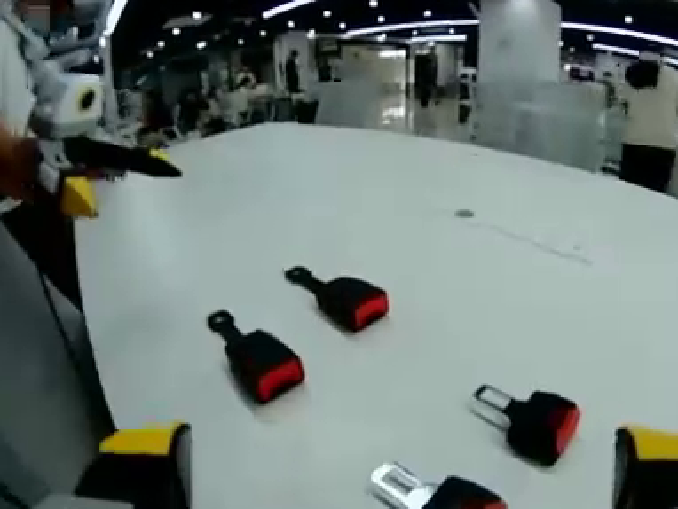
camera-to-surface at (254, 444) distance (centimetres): 26
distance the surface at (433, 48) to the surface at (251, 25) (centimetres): 307
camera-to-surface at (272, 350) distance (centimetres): 32
